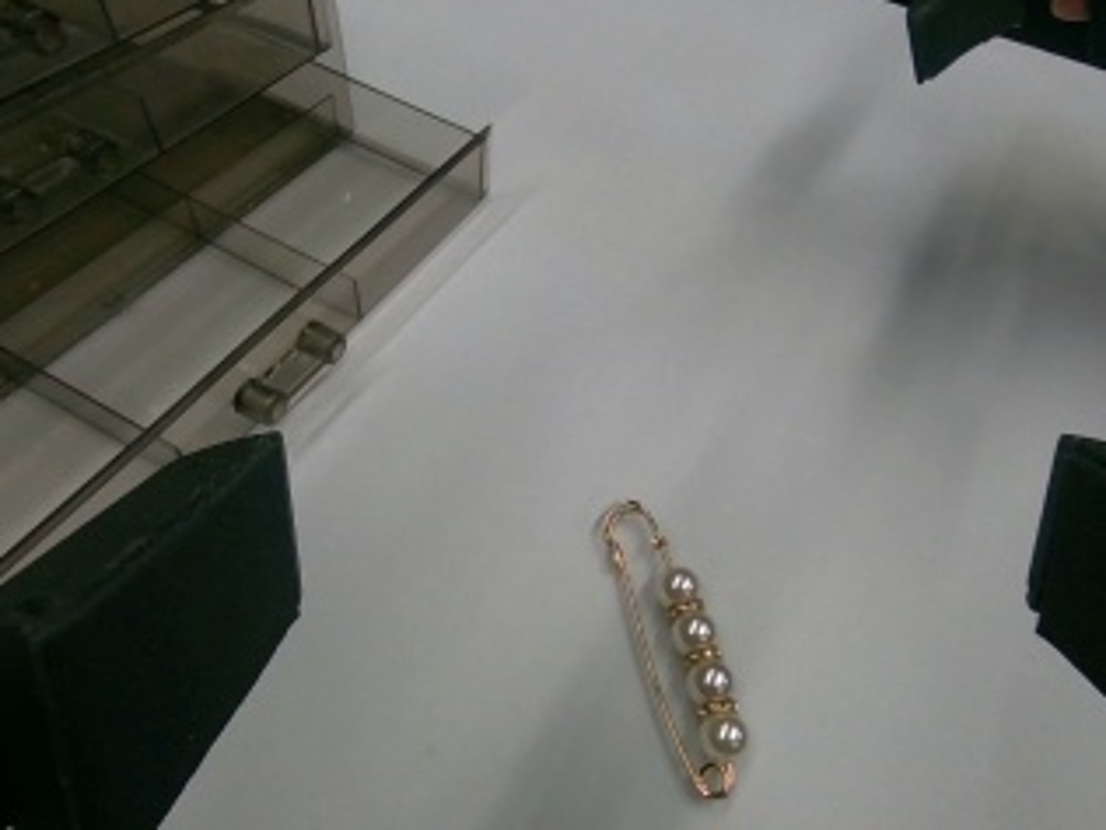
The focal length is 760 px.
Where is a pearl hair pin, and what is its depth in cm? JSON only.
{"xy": [712, 681], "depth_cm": 18.0}
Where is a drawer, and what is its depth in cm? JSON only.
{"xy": [19, 173], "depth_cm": 19.1}
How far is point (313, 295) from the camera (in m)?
0.21
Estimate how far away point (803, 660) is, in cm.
19.6
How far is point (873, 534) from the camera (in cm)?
22.1
